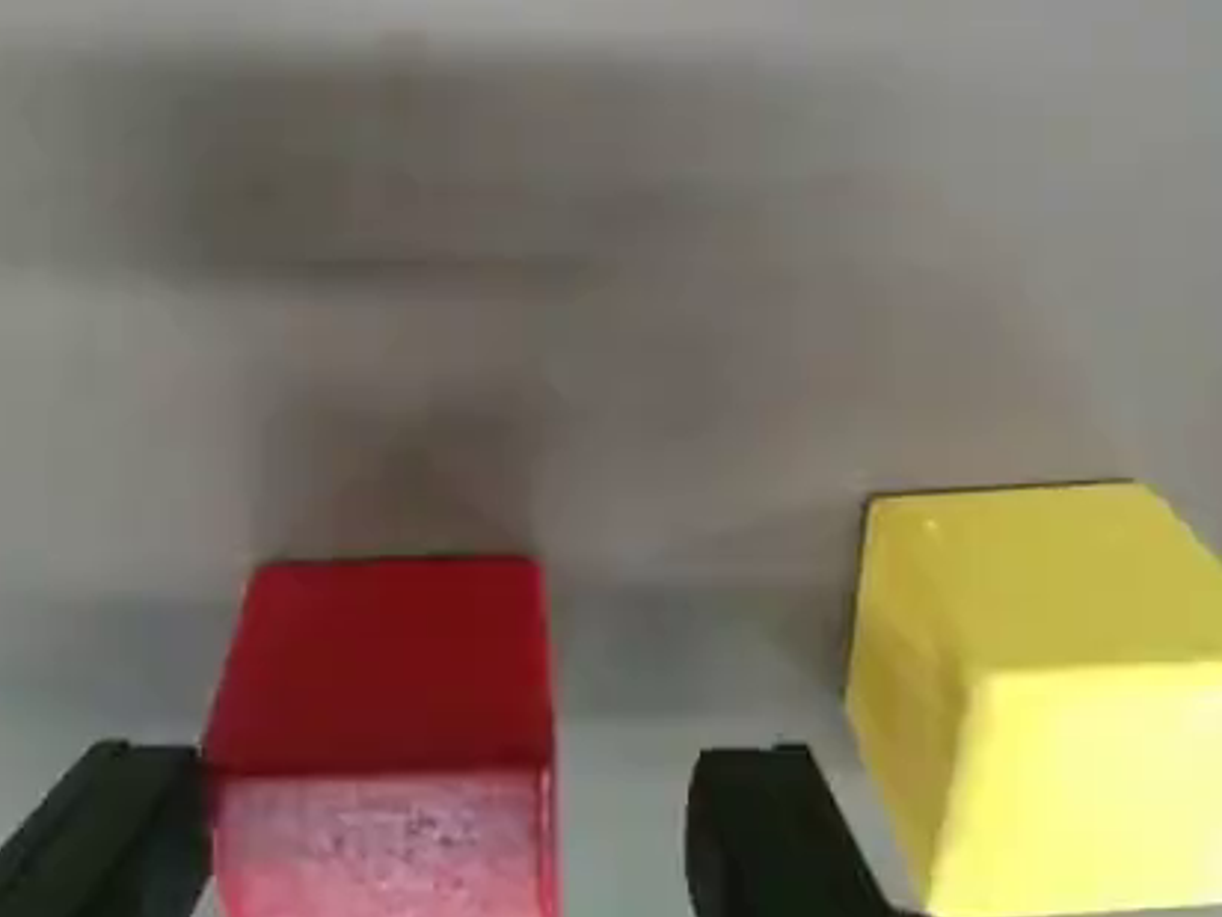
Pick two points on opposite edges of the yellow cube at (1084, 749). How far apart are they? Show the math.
Real size ≈ 6.5 cm
Endpoints: (1070, 488), (1093, 909)
Size in the image = √((1093 − 1070)² + (909 − 488)²) = 422 px
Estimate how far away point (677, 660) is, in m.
0.208
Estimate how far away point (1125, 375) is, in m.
0.187
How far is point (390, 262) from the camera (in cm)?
17.1
